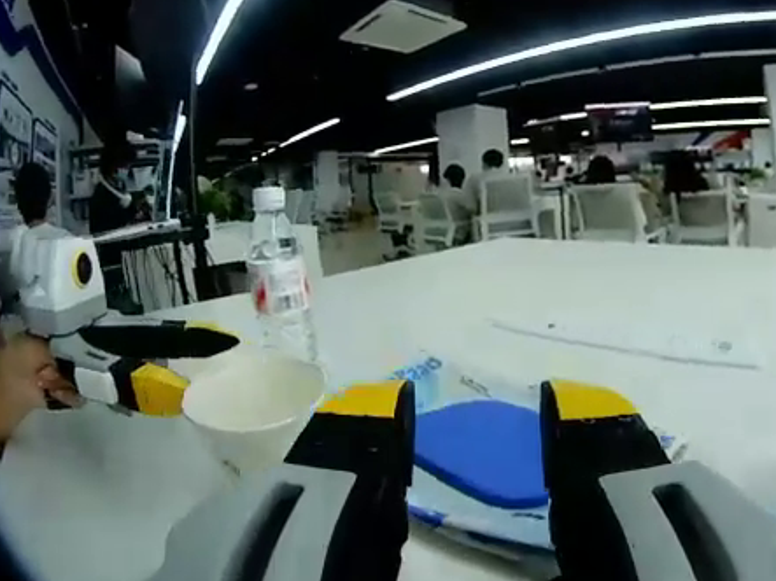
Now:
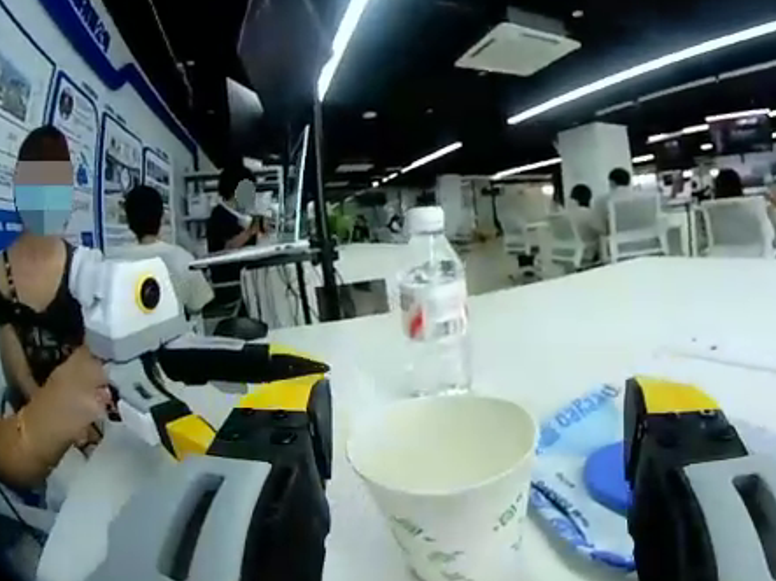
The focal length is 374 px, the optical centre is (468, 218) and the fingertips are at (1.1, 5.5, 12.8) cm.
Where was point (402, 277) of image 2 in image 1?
[247, 254]
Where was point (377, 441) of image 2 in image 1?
[208, 397]
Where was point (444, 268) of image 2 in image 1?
[283, 245]
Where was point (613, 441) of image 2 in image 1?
[431, 409]
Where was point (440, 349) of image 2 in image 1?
[283, 322]
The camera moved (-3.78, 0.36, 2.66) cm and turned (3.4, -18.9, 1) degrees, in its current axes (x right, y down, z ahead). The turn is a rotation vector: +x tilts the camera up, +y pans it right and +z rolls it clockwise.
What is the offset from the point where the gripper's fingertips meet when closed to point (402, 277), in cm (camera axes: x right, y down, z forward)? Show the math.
In image 1: (247, 254)
Lens distortion: too large to triangulate
Depth by eye ~ 32.7 cm
Right of the camera ~ -5.9 cm
Down from the camera ~ 5.3 cm
From the fingertips = (right, down, depth) - fingertips = (-5.9, 5.3, 32.7) - (1.1, 5.5, 12.8) = (-7.0, -0.2, 19.9) cm
If I closed now, would that point be between the fingertips? no
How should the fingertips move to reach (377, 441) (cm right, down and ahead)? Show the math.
In image 1: (208, 397)
Lens distortion: too large to triangulate
Depth by eye ~ 14.0 cm
Right of the camera ~ -4.0 cm
Down from the camera ~ 9.9 cm
From the fingertips = (right, down, depth) - fingertips = (-4.0, 9.9, 14.0) - (1.1, 5.5, 12.8) = (-5.1, 4.4, 1.2) cm
If I closed now, would that point be between the fingertips? no
